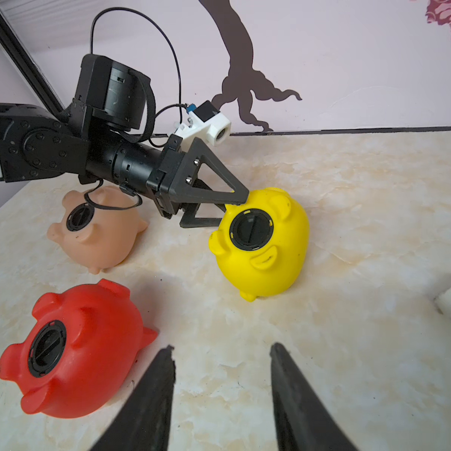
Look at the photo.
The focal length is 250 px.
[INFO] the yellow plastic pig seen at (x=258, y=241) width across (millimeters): 105
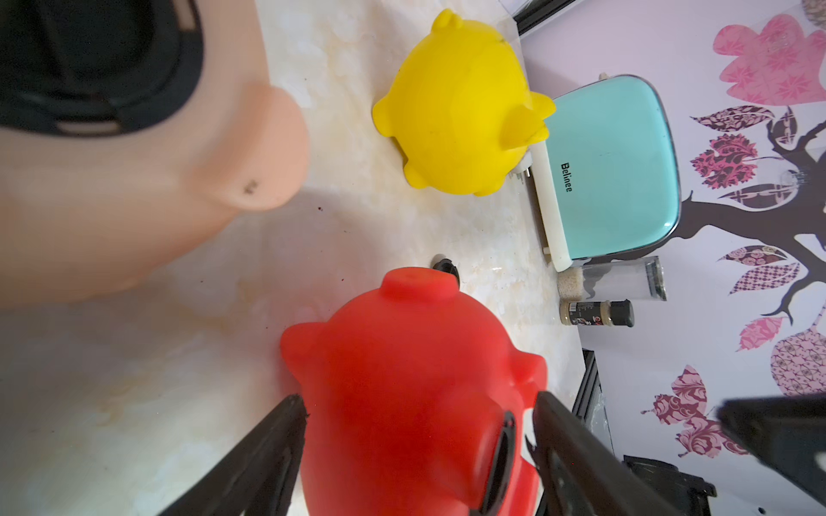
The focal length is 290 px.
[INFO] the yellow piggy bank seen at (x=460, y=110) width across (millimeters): 105
